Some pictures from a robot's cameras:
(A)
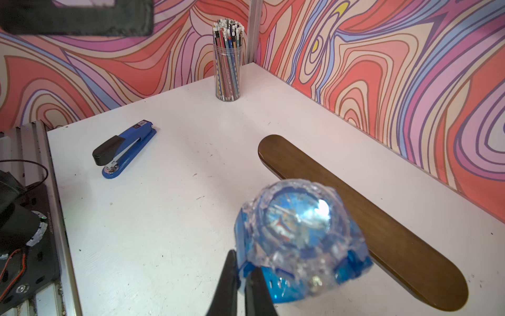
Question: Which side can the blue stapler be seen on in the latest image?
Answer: left

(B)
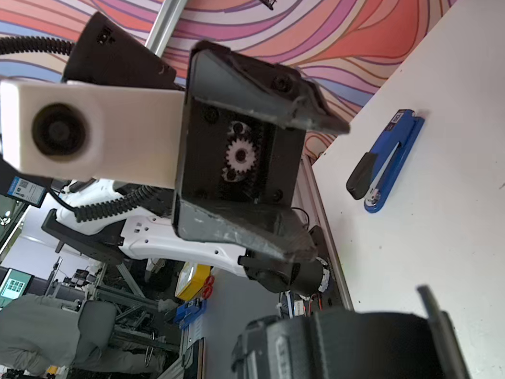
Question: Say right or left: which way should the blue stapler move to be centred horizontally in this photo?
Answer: left

